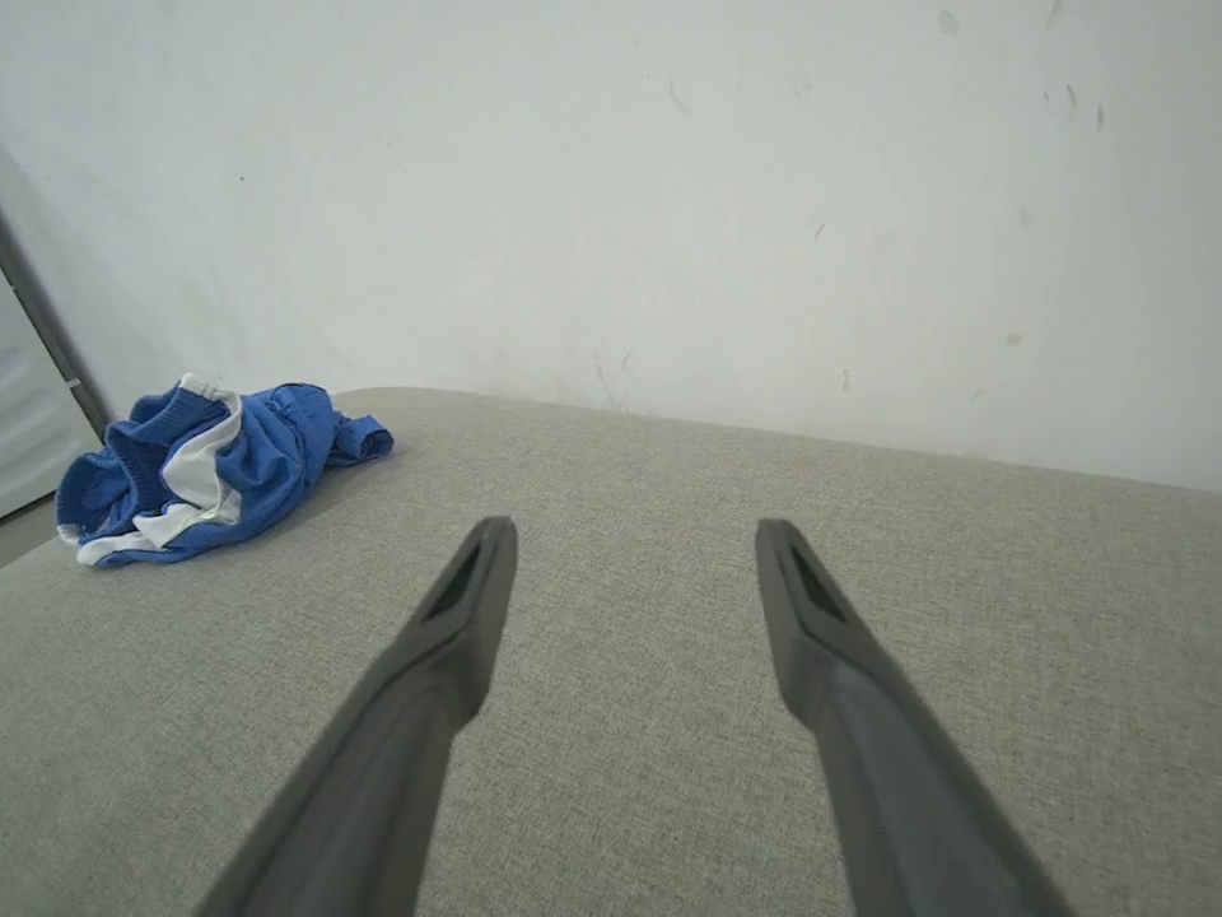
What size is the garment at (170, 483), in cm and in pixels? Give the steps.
Real size ≈ 18.8 cm
Edge pixels: (74, 543), (322, 390)
Size in pixels = sqrt((322 - 74)^2 + (543 - 390)^2) = 291 px
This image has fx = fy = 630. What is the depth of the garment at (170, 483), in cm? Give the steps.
Distance = focal length * real size / size in pixels = 630 * 18.8 / 291 = 40.7 cm
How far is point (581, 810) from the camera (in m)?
0.217
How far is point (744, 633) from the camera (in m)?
0.276
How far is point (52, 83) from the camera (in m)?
0.938
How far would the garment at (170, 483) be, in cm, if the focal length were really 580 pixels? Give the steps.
Distance = focal length * real size / size in pixels = 580 * 18.8 / 291 = 37.5 cm
